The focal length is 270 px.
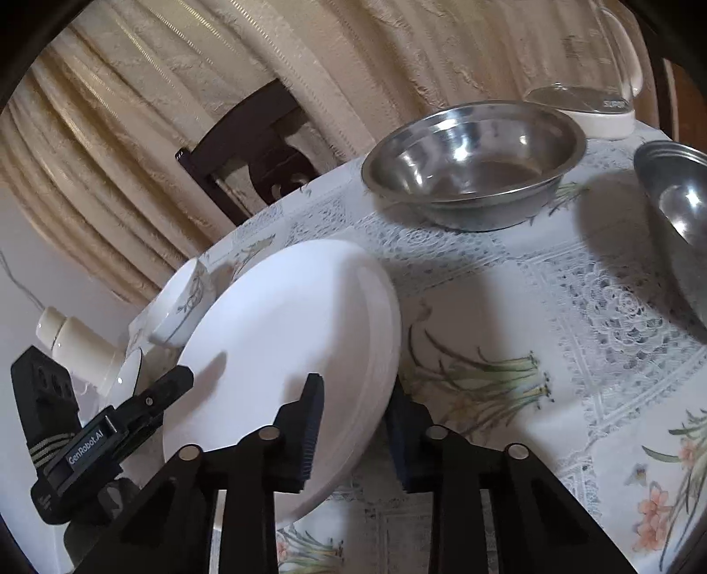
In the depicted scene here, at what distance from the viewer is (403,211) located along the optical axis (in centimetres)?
21.4

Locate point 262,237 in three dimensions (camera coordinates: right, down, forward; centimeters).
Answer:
(-12.3, -9.7, 33.7)

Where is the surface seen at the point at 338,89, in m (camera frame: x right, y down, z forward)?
(-0.030, -0.386, 0.358)

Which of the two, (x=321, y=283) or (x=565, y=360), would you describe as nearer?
(x=565, y=360)

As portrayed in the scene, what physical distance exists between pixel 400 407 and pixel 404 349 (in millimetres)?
52

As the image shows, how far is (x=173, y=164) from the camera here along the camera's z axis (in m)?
0.528

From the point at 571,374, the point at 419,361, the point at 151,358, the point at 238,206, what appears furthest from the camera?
the point at 238,206

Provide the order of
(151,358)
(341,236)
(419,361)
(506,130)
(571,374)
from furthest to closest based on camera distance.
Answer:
1. (151,358)
2. (341,236)
3. (506,130)
4. (419,361)
5. (571,374)

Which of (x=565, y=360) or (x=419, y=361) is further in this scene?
(x=419, y=361)

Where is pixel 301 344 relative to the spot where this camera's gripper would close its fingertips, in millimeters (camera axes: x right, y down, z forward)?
(-37, -14, 47)

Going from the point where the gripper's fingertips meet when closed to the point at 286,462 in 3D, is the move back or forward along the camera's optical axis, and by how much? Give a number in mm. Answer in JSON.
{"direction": "back", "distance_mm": 61}

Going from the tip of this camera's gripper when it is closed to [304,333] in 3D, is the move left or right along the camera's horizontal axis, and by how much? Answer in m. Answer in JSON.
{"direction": "left", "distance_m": 0.036}

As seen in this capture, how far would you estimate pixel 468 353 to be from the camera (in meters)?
0.120

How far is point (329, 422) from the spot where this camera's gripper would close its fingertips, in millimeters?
26

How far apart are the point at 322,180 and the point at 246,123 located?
1.149ft

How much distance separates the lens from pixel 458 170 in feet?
0.625

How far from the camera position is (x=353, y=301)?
15.9cm

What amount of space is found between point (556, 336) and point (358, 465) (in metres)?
0.110

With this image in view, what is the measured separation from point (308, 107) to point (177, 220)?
48.5 centimetres

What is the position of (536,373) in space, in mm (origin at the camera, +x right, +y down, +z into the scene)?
(78, 27, 97)

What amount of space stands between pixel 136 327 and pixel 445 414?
26.92 inches

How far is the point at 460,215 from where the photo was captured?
0.140 meters

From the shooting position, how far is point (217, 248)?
1.286ft

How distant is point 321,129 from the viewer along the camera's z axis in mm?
426

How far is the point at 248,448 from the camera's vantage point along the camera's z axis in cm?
6.8

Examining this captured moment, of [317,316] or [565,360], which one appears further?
[317,316]

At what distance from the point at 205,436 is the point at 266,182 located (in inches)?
23.66
